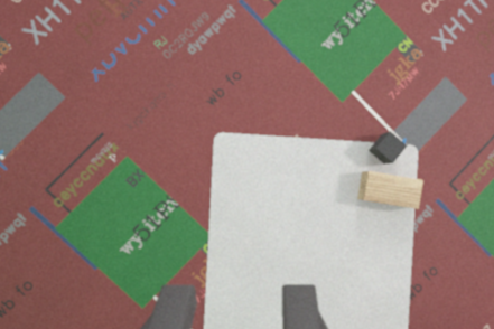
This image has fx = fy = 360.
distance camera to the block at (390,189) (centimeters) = 40
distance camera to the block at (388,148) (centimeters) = 40
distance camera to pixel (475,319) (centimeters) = 44
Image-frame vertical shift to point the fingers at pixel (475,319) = down
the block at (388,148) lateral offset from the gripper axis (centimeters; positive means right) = 14
